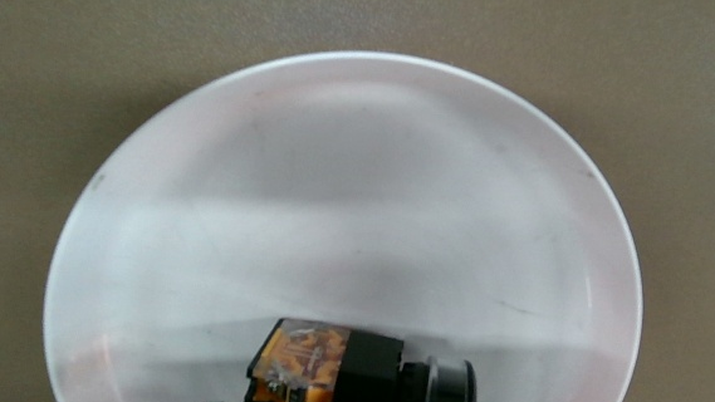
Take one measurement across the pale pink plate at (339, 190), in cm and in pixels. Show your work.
Physical size ≈ 17.7 cm
Edge pixels: (45, 296), (641, 296)
Apparent size = 641 − 45 = 596 px
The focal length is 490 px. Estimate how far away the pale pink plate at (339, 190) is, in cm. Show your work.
Depth = focal length × physical size / apparent size = 490 × 17.7 / 596 = 14.6 cm
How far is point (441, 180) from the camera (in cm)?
15.5
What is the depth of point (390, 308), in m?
0.17
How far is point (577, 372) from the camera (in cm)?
17.7
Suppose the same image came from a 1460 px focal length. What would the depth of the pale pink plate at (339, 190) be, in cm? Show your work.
Depth = focal length × physical size / apparent size = 1460 × 17.7 / 596 = 43.4 cm
